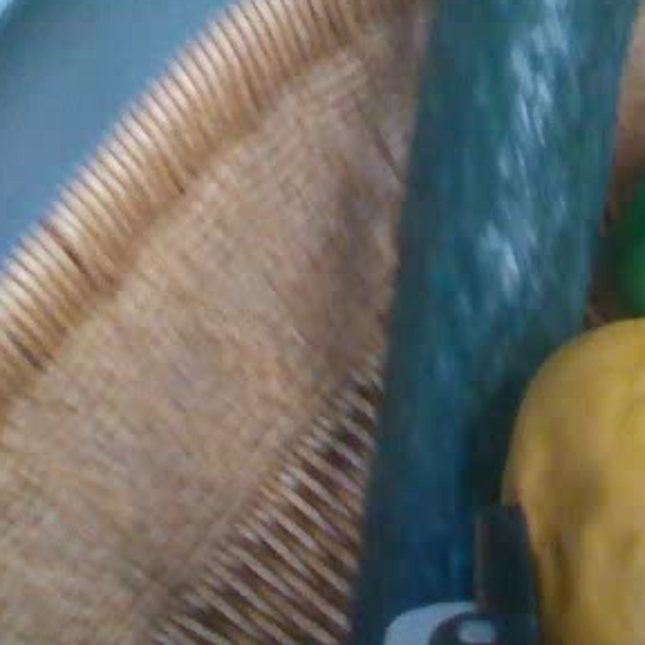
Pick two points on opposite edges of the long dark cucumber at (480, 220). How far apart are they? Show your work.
True span ≈ 3.5 cm
Opposite edges: (406, 206), (595, 244)
Span in the image = √((595 − 406)² + (244 − 206)²) = 193 px
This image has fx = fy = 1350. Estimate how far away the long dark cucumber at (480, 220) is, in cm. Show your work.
Distance = focal length × true span ÷ span in the image = 1350 × 3.5 ÷ 193 = 24.5 cm
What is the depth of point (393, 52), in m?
0.291
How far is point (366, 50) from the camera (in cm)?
28.7
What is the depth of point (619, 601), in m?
0.159
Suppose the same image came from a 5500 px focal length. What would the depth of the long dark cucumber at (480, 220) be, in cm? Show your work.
Distance = focal length × true span ÷ span in the image = 5500 × 3.5 ÷ 193 = 99.7 cm
